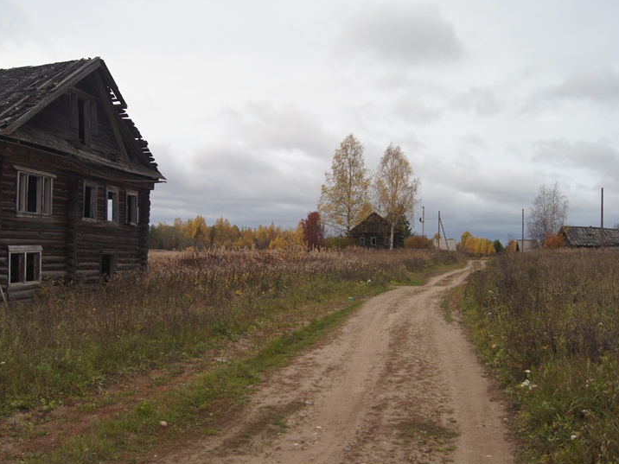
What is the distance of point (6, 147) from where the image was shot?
14.6 meters

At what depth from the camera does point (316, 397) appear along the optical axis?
788 centimetres

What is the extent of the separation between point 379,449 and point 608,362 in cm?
339

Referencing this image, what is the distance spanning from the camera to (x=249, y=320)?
43.1 feet

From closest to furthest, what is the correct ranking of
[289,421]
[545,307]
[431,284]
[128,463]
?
[128,463] → [289,421] → [545,307] → [431,284]

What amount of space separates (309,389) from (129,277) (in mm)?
11940

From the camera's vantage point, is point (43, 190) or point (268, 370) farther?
point (43, 190)

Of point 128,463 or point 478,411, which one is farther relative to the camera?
point 478,411

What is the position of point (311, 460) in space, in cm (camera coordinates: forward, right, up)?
(557, 2, -250)

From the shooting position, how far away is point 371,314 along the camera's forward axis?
16.0m

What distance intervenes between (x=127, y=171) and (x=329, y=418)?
16392 mm

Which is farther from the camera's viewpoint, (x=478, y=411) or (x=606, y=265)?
(x=606, y=265)

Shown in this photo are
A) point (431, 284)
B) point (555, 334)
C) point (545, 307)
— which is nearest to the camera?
point (555, 334)

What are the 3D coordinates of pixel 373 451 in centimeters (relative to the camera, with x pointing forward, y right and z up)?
(581, 72, -249)

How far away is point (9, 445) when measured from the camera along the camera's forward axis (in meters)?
5.69

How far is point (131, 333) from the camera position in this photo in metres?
9.93

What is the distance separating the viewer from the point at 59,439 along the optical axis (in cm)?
587

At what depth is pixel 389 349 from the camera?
1126 centimetres

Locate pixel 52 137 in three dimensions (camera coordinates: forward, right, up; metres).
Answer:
(16.62, -8.52, 3.11)

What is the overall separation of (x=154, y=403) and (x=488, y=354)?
670 centimetres

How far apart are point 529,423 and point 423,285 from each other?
21.2 m

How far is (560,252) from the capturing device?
37248 mm

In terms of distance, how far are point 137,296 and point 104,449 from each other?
8611 millimetres
